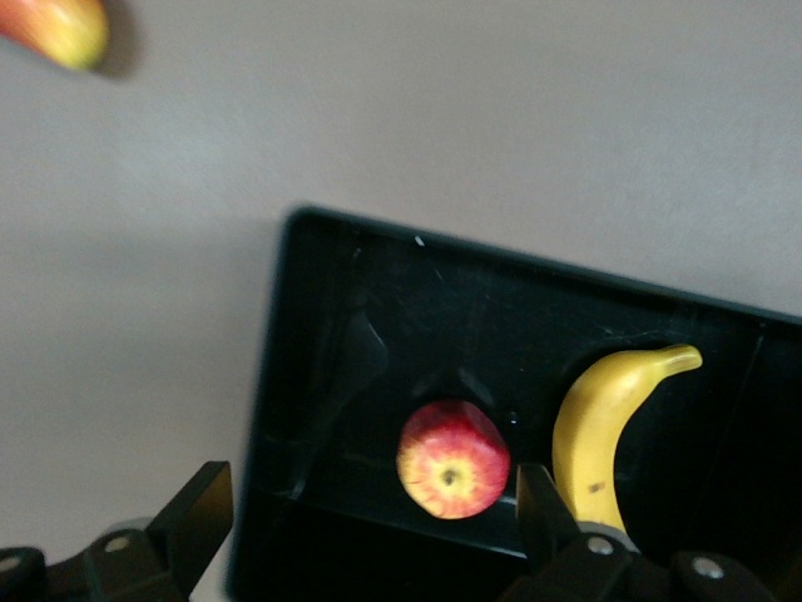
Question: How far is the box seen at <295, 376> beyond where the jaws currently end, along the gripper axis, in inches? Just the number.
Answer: 5.9

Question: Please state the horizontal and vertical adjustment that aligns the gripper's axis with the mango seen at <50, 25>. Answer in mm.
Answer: left 203, up 219

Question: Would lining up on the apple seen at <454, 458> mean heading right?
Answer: yes

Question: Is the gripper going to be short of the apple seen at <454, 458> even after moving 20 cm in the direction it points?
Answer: no

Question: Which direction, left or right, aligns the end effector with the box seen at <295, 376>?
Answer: left

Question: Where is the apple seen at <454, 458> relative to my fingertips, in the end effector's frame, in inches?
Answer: right 1.6, down 1.6, forward 5.0

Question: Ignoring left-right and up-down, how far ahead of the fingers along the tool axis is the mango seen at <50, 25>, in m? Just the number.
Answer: 0.145

